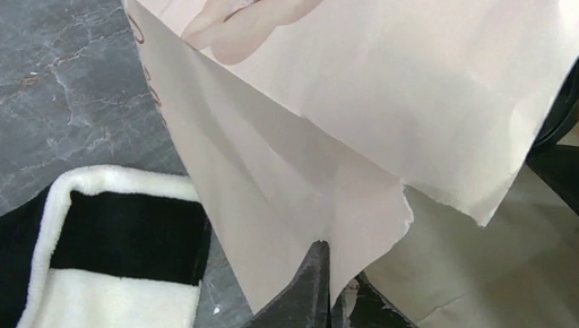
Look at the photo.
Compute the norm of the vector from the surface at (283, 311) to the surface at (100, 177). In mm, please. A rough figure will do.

257 millimeters

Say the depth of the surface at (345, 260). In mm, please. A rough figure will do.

114 millimeters

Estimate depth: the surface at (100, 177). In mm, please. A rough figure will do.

319 millimeters

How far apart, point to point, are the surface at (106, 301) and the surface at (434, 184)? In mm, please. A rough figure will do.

263 millimeters

